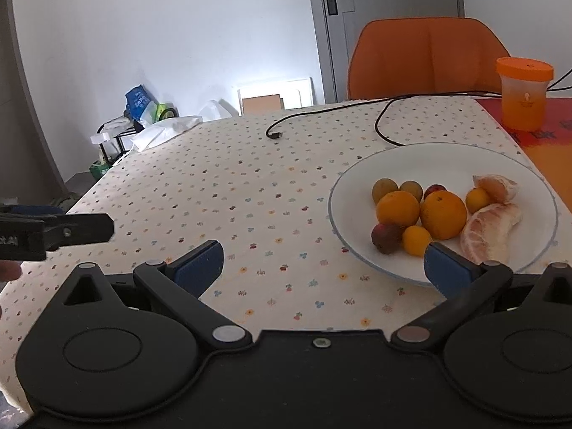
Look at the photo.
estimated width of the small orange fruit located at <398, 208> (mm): 37
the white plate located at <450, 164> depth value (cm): 33
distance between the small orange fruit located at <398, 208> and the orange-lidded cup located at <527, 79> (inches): 13
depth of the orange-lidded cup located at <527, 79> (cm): 39
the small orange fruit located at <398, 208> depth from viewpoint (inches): 10
